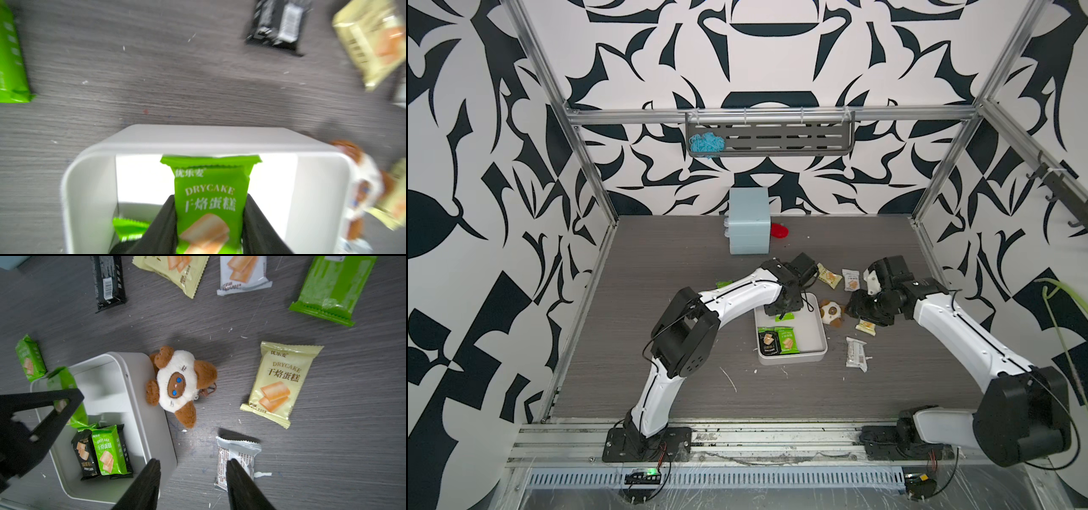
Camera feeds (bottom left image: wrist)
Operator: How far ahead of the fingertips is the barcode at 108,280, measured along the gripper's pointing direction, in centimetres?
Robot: About 17.4 cm
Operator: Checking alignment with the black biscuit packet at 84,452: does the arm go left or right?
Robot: Left
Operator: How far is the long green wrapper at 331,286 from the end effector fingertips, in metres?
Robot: About 0.182 m
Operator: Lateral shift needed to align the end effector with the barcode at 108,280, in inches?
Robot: 4.9 in left
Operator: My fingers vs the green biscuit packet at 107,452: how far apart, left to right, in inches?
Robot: 5.5 in left
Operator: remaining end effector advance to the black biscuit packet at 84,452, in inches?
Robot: About 3.9 in
